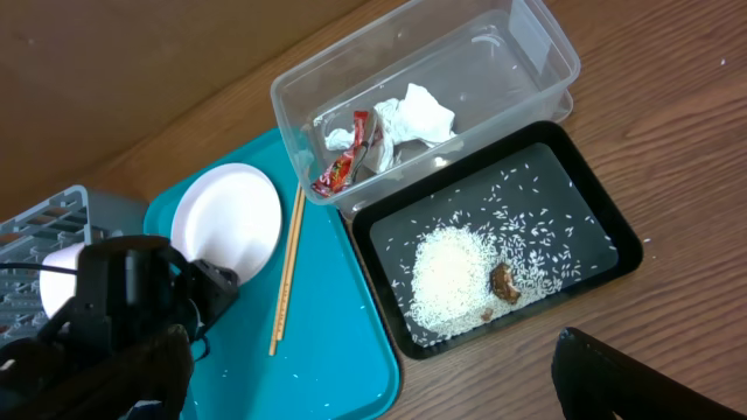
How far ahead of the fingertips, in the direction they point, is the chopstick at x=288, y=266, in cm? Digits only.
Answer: 36.4
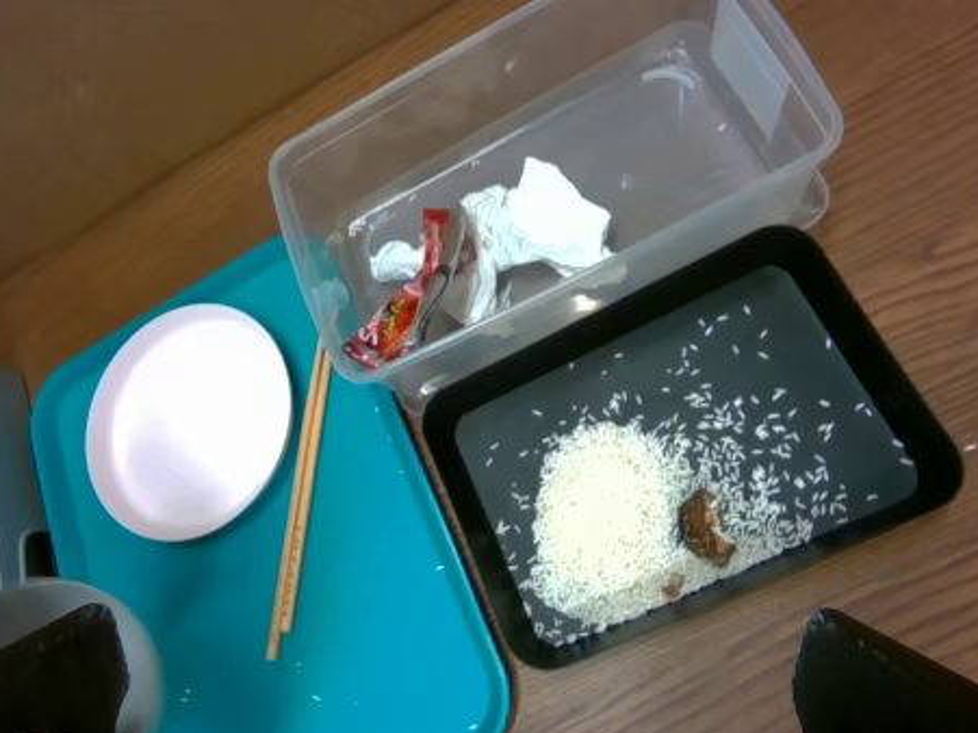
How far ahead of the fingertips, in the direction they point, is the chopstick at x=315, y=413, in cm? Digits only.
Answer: 40.1
